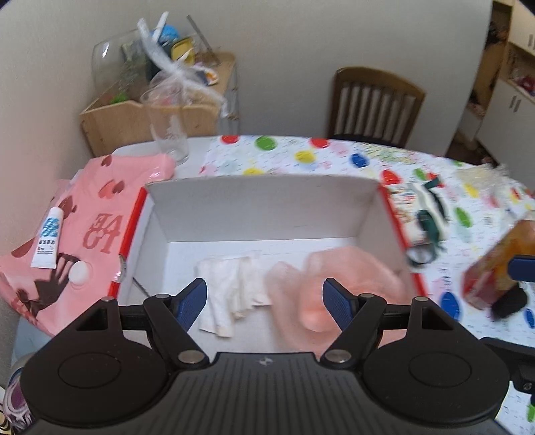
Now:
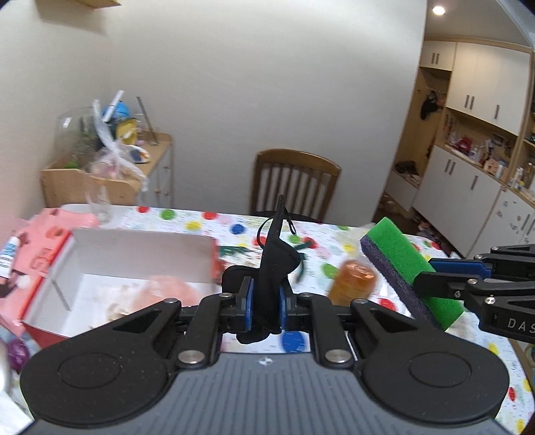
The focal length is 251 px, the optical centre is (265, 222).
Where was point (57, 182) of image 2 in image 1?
[103, 124]
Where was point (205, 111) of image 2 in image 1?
[272, 25]
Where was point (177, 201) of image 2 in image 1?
[244, 125]
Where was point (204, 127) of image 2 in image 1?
[272, 43]
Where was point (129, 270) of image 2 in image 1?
[243, 230]
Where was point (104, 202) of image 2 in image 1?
[176, 136]
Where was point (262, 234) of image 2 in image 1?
[388, 167]
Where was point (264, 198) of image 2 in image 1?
[343, 120]
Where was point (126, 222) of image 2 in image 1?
[212, 158]
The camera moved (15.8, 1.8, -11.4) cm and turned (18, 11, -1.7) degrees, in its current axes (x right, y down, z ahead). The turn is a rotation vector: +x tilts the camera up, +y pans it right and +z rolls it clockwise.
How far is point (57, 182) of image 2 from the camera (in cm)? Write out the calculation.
Match in image 1: (103, 124)
Lens distortion: too large to triangulate
Estimated depth ≈ 53.6 cm
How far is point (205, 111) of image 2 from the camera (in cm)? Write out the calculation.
Match in image 1: (272, 25)
Lens distortion: too large to triangulate
Estimated depth ≈ 106.2 cm
